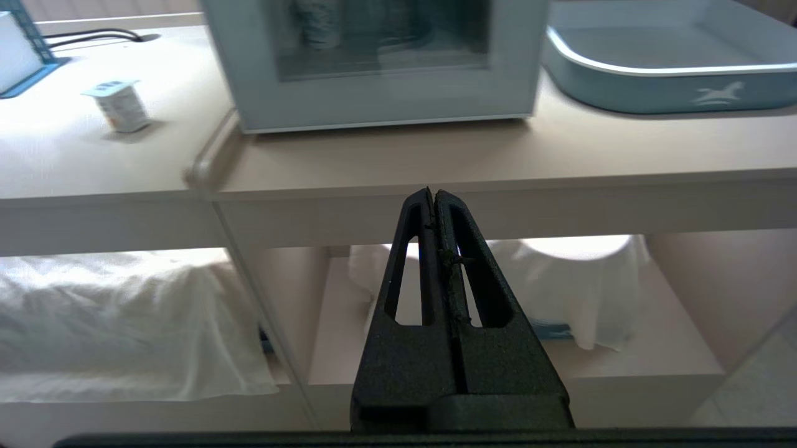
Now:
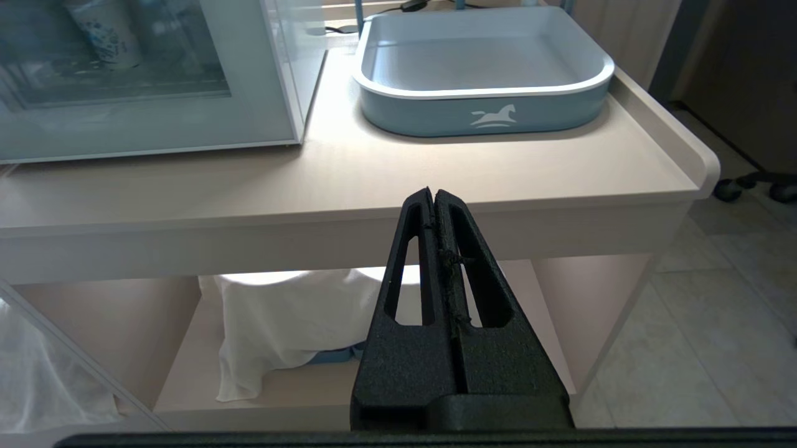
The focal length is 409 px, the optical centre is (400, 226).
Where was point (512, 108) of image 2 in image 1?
[739, 85]
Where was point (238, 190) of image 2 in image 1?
[493, 157]
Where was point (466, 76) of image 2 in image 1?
[641, 61]
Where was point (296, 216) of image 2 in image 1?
[562, 181]
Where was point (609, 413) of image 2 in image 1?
[710, 400]
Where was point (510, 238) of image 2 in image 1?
[746, 205]
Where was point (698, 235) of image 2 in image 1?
hidden
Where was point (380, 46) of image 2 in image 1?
hidden
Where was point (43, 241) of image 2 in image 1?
[312, 203]
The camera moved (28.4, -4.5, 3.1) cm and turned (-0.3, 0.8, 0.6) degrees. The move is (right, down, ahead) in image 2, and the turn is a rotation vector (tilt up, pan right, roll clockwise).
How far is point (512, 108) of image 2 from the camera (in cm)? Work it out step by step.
Same point in image 1: (739, 85)
Lens distortion: small
With the camera's turn undone = (739, 85) rotated by (0.3, -0.8, -0.6) degrees = (729, 81)
Parallax in x = 729 - 512 = 217 px
Pixels from centre = 729 - 400 = 329 px
Depth = (focal length * move right - pixels from centre * move ahead) / parallax = (409 * 28.4 - 329 * 3.1) / 217 = (11615.6 - 1019.9) / 217 = 10595.7 / 217 = 48.8 cm
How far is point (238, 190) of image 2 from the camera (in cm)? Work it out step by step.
Same point in image 1: (493, 157)
Lens distortion: small
With the camera's turn undone = (493, 157) rotated by (0.3, -0.8, -0.6) degrees = (486, 154)
Parallax in x = 486 - 238 = 248 px
Pixels from centre = 486 - 400 = 86 px
Depth = (focal length * move right - pixels from centre * move ahead) / parallax = (409 * 28.4 - 86 * 3.1) / 248 = (11615.6 - 266.6) / 248 = 11349 / 248 = 45.8 cm
